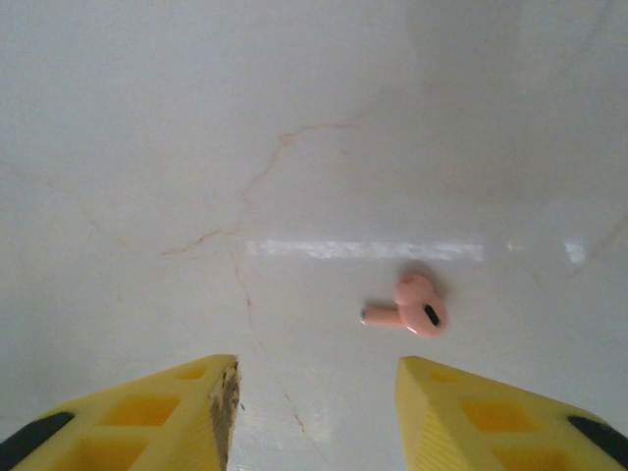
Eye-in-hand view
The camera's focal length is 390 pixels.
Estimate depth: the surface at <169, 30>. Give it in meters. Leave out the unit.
0.124
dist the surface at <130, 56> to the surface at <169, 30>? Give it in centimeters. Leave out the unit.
1.9
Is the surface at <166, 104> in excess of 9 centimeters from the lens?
Yes.
